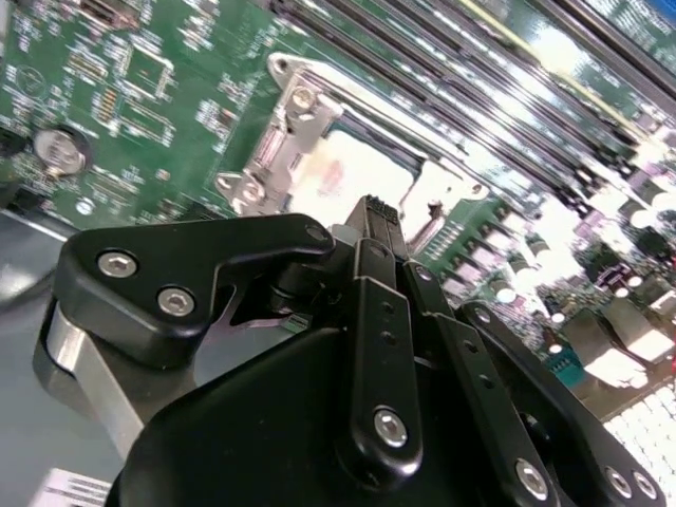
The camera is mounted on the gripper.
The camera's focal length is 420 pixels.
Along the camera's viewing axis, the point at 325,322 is ten centimetres out.
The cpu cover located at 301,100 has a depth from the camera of sixteen centimetres.
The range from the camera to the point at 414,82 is sixteen centimetres.
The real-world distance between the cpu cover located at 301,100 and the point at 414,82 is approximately four centimetres.
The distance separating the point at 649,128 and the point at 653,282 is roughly eight centimetres.
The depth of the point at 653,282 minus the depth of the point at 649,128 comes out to three centimetres.
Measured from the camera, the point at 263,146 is seventeen centimetres away.
